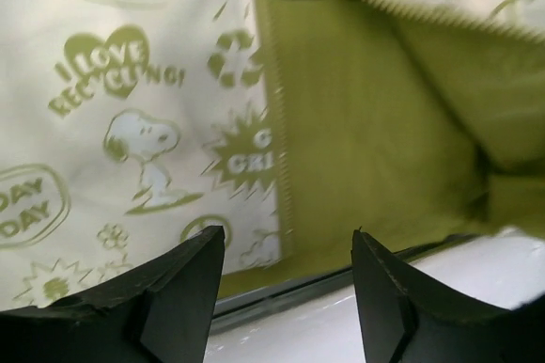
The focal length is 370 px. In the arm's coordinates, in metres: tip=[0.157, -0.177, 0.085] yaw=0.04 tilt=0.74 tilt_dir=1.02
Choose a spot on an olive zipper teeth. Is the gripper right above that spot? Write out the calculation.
Olive zipper teeth: at (401, 7)
Where the gripper would land: (234, 192)
Offset right in the image ≈ 0.100 m
Offset up in the image ≈ 0.102 m
Image right, in the arm's axes = (cos(yaw), sin(yaw)) = (cos(0.04), sin(0.04)) = (0.999, 0.040)
Image up, in the arm's axes = (-sin(yaw), cos(yaw)) = (-0.040, 0.999)
Move = offset right * image right + offset up * image up = 0.100 * (0.999, 0.040) + 0.102 * (-0.040, 0.999) = (0.096, 0.106) m
New position = tip + move = (0.157, -0.177) + (0.096, 0.106) = (0.253, -0.071) m
Length of the move = sqrt(0.096^2 + 0.106^2) = 0.143 m
Lined up (within 0.02 m)? 0.143 >= 0.02, so no
